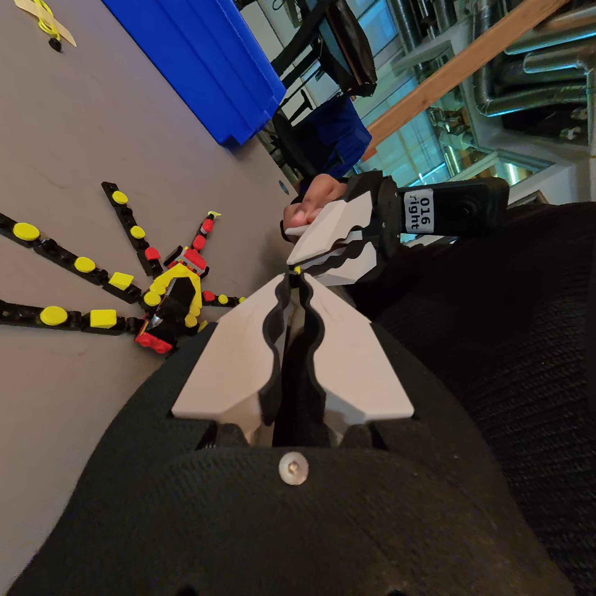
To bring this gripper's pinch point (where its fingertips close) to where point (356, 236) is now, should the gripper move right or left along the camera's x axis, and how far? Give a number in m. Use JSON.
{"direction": "right", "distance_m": 0.054}

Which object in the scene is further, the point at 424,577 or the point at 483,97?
the point at 483,97

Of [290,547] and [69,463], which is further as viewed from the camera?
[69,463]

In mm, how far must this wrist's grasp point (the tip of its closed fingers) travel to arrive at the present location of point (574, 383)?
183

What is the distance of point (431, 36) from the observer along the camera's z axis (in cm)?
401.3

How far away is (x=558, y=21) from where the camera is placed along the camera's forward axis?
1821 millimetres

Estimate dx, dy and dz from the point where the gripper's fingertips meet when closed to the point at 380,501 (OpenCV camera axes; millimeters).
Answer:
(15, 52, -107)

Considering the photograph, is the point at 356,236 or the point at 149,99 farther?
the point at 149,99

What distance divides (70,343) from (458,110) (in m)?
6.038

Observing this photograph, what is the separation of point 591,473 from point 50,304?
280mm

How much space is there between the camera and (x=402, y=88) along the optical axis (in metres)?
4.971

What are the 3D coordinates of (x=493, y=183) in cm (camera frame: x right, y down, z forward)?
(14.4, -8.4, 18.4)

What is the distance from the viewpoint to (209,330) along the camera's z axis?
3.58 inches

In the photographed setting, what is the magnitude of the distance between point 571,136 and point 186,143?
374.4 cm

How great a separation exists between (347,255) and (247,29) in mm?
476

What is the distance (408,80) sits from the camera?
4.744 meters

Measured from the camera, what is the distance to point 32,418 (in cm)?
9.4

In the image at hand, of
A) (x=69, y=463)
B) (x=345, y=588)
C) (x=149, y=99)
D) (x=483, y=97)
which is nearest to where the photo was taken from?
(x=345, y=588)

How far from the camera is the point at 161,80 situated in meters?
0.303

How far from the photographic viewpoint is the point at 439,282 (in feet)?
0.928

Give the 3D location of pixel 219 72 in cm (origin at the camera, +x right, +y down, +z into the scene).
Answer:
(-9.4, -26.9, 29.9)

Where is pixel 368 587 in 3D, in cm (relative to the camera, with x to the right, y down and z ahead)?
(1.0, 4.3, 3.7)

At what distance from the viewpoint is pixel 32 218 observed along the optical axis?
0.124 metres

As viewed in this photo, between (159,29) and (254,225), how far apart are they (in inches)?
9.18

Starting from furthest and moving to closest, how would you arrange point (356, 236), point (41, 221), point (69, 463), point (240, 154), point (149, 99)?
point (240, 154), point (149, 99), point (356, 236), point (41, 221), point (69, 463)

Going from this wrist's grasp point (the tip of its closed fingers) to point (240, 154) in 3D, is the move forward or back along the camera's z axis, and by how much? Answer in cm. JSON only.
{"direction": "forward", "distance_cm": 25.5}
